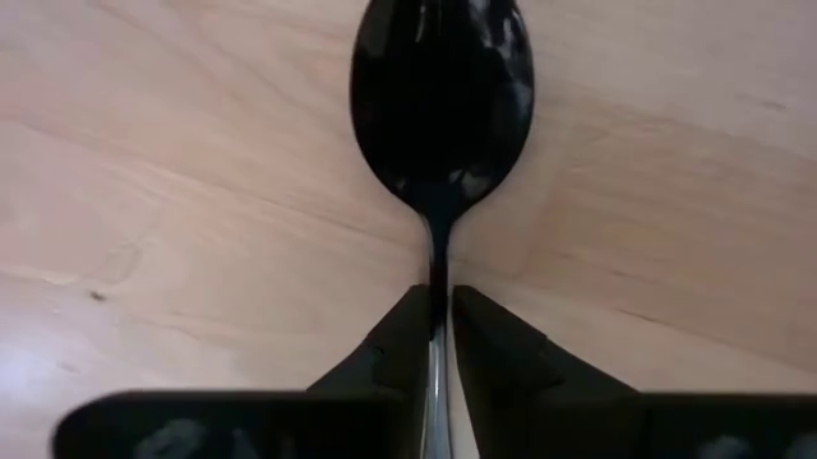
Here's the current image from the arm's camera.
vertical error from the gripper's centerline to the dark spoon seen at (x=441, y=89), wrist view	Up 2 in
